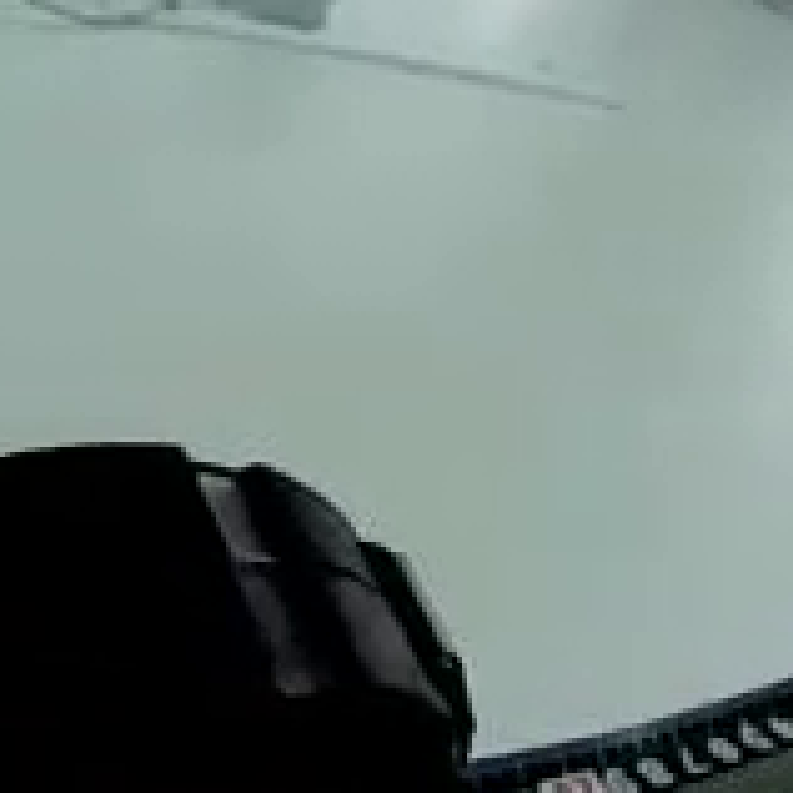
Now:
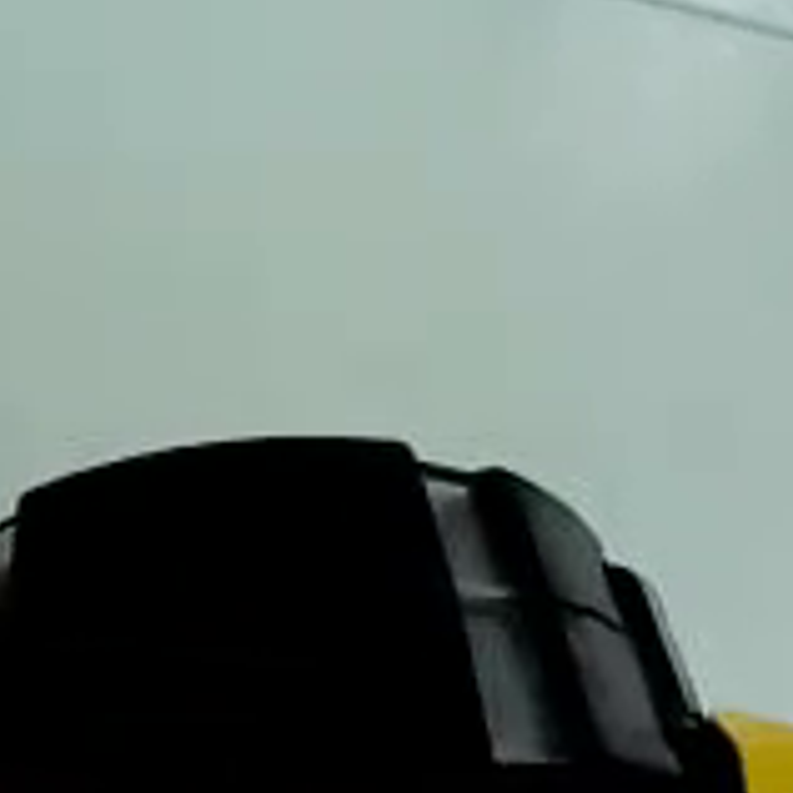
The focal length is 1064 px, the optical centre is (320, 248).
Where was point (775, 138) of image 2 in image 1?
[526, 185]
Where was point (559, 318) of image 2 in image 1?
[326, 362]
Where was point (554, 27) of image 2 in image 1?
[311, 95]
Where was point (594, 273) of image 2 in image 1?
[356, 319]
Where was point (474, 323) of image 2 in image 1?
[245, 371]
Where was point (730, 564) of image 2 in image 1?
[506, 572]
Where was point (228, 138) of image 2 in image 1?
[4, 210]
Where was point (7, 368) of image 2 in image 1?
out of view
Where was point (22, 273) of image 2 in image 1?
out of view
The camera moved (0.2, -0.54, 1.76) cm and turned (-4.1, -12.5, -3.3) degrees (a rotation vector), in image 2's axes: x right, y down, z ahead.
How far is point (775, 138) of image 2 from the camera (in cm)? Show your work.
Same point in image 1: (526, 185)
Lens distortion: too large to triangulate
Depth ~ 40.1 cm
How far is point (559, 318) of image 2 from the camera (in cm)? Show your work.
Same point in image 1: (326, 362)
Lens distortion: small
Corrected for the turn = (326, 362) rotated by (4.1, 12.5, 3.3) degrees = (557, 294)
Disparity in y = 294 - 318 = -24 px
Pixels from centre = 294 - 248 = 46 px
Depth = (focal length * move down - pixels from centre * move ahead) / disparity = (1064 * (-0.54) - 46 * 1.76) / (-24) = (-574.56 - 80.96) / (-24) = -655.52 / (-24) = 27.3 cm
